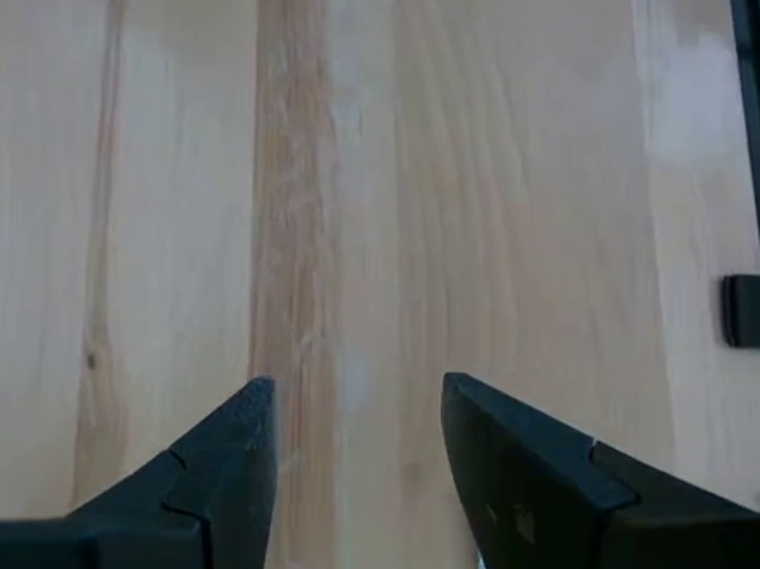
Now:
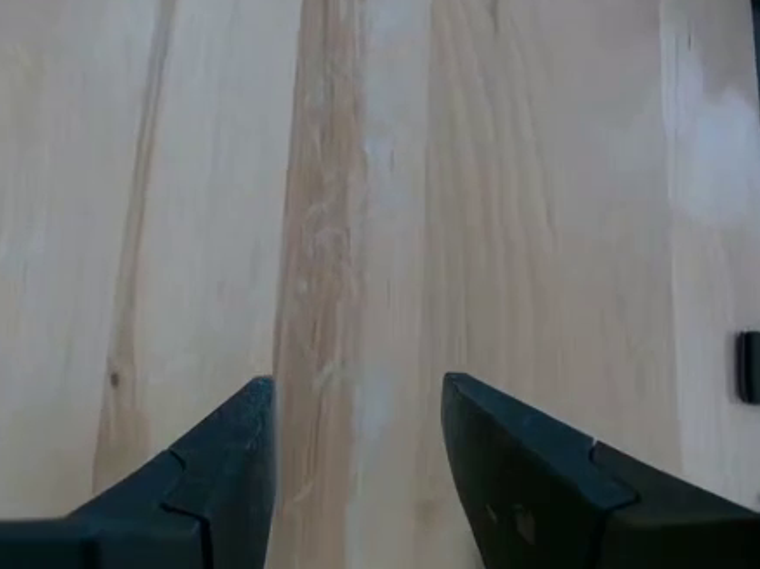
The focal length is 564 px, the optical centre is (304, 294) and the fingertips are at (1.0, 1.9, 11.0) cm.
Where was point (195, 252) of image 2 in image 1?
[164, 231]
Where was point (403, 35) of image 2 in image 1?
out of view
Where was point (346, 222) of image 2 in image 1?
[317, 189]
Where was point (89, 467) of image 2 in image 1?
[70, 453]
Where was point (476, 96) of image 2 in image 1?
[442, 50]
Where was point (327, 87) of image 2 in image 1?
[289, 53]
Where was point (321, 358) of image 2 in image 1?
[300, 328]
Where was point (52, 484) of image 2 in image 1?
[33, 474]
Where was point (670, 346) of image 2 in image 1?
[654, 295]
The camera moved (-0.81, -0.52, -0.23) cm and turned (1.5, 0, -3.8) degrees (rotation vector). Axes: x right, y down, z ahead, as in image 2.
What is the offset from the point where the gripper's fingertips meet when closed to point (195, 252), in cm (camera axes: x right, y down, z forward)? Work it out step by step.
Same point in image 1: (164, 231)
Lens distortion: small
Without the rotation = (164, 231) rotated by (-1.5, 0, 3.8) degrees = (168, 237)
Parallax in x = 168 - 195 = -27 px
Pixels from centre = 168 - 304 = -136 px
Depth = (focal length · move right - pixels from centre · move ahead) / parallax = (564 · (-0.81) - (-136) · (-0.23)) / (-27) = (-456.84 - 31.28) / (-27) = -488.12 / (-27) = 18.1 cm
Right of the camera = (x - centre x) · depth / focal length = (195 - 304) · 18.1 / 564 = -3.5 cm
Down from the camera = (y - centre y) · depth / focal length = (252 - 294) · 18.1 / 564 = -1.3 cm
Offset = (right, down, depth) - fingertips = (-3.5, -1.3, 18.1) - (1.0, 1.9, 11.0) = (-4.5, -3.2, 7.1) cm
Between the fingers? no
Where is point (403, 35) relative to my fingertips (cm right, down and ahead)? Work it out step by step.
Same point in image 1: out of view, so can't triangulate
Depth by eye ≈ 21.1 cm
Right of the camera = (x - centre x) · depth / focal length = (403 - 304) · 21.1 / 564 = 3.7 cm
Down from the camera = (y - centre y) · depth / focal length = (35 - 294) · 21.1 / 564 = -9.7 cm
Offset = (right, down, depth) - fingertips = (3.7, -9.7, 21.1) - (1.0, 1.9, 11.0) = (2.7, -11.6, 10.1) cm
Between the fingers? no
